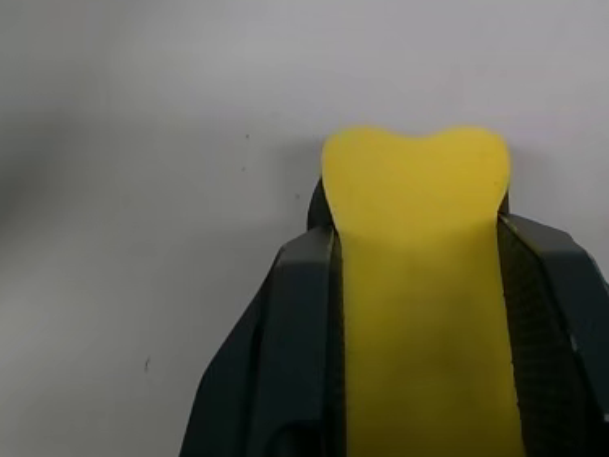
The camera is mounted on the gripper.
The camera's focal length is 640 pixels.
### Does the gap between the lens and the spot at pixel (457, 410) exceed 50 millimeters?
Yes.

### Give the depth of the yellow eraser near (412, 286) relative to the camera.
93 millimeters.

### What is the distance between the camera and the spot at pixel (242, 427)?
64 millimeters.

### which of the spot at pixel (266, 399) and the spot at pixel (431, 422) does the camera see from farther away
The spot at pixel (431, 422).

